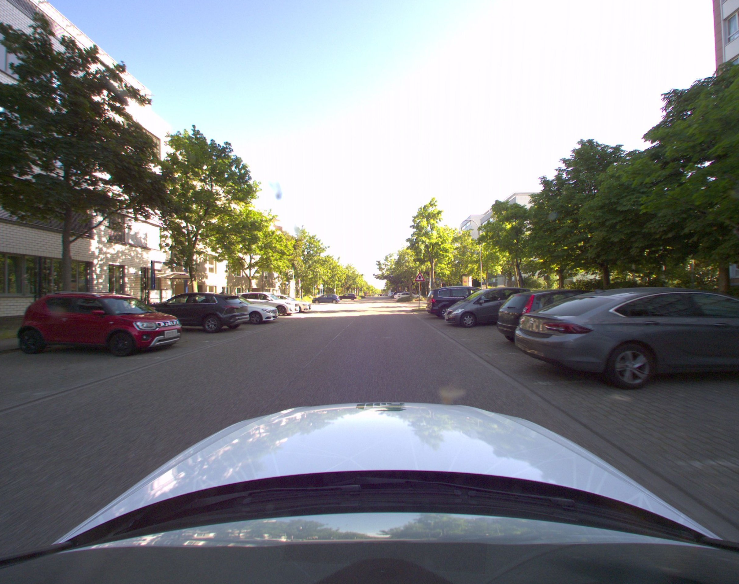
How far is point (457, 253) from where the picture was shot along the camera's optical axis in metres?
51.0

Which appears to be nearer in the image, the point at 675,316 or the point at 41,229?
the point at 675,316

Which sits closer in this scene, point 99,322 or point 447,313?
point 99,322

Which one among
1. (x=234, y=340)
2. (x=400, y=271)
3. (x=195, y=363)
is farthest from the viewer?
(x=400, y=271)

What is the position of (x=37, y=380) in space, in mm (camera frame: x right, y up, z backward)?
(-6294, -1648, -5782)

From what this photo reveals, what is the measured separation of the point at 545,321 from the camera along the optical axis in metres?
4.84

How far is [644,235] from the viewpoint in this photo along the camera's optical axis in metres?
12.8

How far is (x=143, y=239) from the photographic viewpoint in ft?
74.6

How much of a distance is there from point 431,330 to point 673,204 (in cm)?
858

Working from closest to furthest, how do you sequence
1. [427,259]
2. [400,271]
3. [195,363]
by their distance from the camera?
[195,363]
[427,259]
[400,271]

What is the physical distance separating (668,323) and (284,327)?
12.8m

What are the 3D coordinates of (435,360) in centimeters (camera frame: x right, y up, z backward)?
(145, -150, -651)

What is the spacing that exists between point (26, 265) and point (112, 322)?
528 inches

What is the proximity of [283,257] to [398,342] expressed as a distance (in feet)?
76.1

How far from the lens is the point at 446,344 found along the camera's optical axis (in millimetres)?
8577

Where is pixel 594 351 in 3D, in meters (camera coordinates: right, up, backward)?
(3.36, -0.87, -4.36)

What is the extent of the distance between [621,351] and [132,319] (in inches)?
415

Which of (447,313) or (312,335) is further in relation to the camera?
(447,313)

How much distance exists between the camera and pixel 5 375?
20.2 ft

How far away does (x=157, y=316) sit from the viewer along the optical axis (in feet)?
28.5

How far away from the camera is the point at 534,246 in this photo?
17.6 meters

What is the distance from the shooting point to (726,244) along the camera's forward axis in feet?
30.6

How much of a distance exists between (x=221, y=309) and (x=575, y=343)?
1175cm
